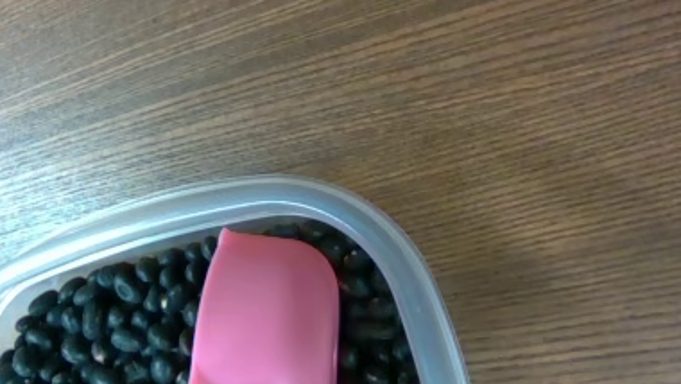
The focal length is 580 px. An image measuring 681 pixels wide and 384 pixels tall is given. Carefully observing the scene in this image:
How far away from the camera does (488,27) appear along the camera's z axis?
0.703 feet

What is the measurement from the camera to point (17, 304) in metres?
0.18

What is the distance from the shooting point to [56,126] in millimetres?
251

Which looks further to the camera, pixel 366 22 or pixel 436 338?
pixel 366 22

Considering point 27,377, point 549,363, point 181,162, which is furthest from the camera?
point 181,162

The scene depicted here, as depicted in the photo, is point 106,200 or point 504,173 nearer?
point 504,173

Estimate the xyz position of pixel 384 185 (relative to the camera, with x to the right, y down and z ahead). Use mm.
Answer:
(15, -2, 222)

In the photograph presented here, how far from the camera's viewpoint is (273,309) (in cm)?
16.1

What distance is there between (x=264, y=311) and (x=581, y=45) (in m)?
0.14

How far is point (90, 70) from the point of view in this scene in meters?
0.25

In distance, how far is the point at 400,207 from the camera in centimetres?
22.1

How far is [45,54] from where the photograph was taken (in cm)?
25.1

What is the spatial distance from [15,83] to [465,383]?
0.23m

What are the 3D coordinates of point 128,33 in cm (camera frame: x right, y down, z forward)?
(-9.2, -6.9, 24.2)

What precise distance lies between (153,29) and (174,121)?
0.133ft

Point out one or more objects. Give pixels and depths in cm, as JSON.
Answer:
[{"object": "tub", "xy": [450, 375], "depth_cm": 15.0}, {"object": "pink scoop", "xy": [260, 350], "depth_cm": 15.6}, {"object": "beans", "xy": [68, 363], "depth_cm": 18.5}]

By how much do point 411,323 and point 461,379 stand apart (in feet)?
0.06

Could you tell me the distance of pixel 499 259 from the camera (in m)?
0.21
